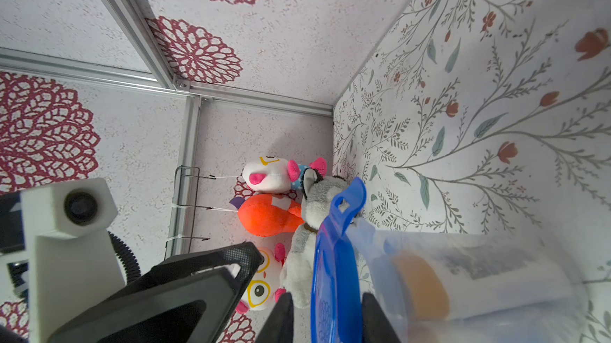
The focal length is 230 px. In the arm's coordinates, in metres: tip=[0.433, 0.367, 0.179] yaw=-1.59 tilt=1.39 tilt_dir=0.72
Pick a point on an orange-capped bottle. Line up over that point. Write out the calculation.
Orange-capped bottle: pixel (484, 277)
Going straight down, the gripper lands at: (496, 302)
Error right in the picture: about -0.003 m
Error up in the picture: about 0.011 m
Picture right, in the arm's axes = (cos(yaw), sin(yaw)) = (cos(-1.59), sin(-1.59)) = (-0.019, -1.000)
Picture up, in the arm's axes = (-sin(yaw), cos(yaw)) = (1.000, -0.019)
Move = error right * picture right + error up * picture up = -0.003 * (-0.019, -1.000) + 0.011 * (1.000, -0.019) = (0.011, 0.003) m
Target = tip + move = (0.433, 0.367) + (0.011, 0.003) = (0.444, 0.370) m
Length of the move = sqrt(0.011^2 + 0.003^2) = 0.011 m
Lined up already (within 0.02 m)? 0.011 < 0.02, so yes
